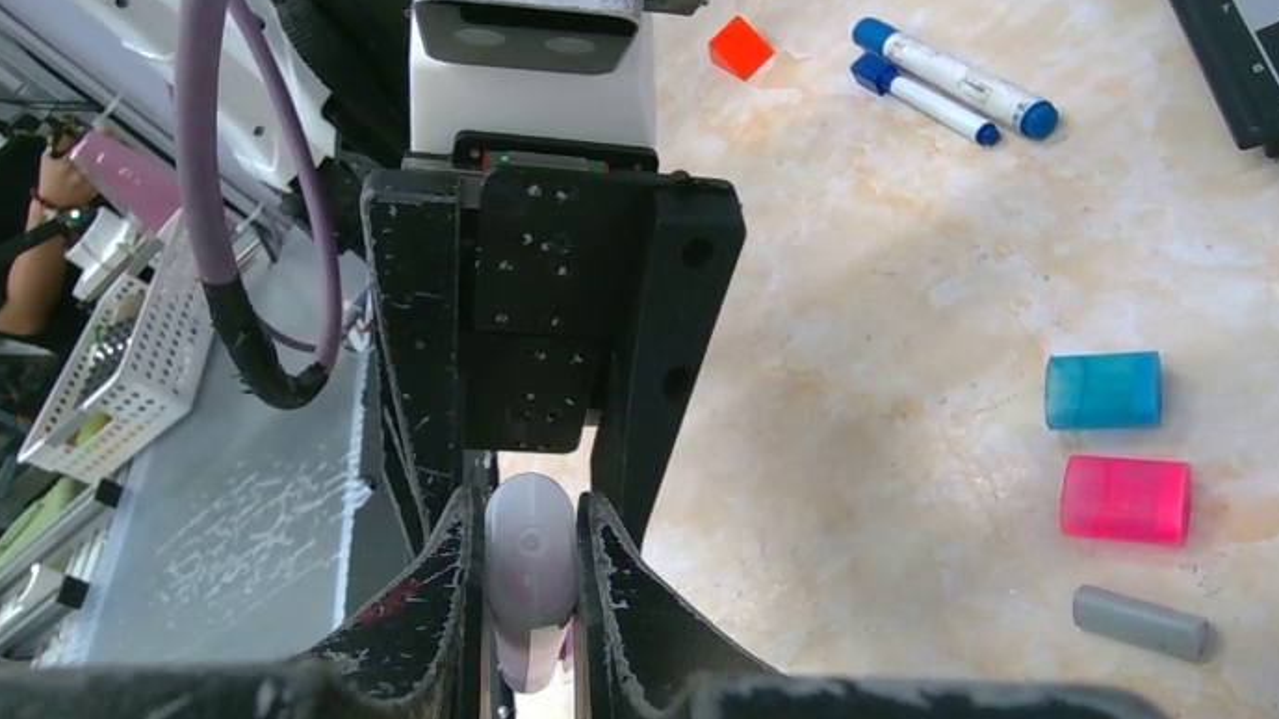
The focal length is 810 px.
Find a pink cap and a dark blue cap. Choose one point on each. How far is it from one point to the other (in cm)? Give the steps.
Pink cap: pixel (1123, 495), depth ≈ 23.8 cm
Dark blue cap: pixel (873, 69), depth ≈ 41.1 cm
Gap across the image ≈ 19.8 cm
Depth gap = 41.1 − 23.8 = 17.3 cm
Total distance = √(gap across the image² + depth gap²) = √(19.8² + 17.3²) = 26.3 cm
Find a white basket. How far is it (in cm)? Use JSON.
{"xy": [145, 394], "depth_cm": 80.7}
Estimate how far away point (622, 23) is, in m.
0.150
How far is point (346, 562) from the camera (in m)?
0.503
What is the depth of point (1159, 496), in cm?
23.1
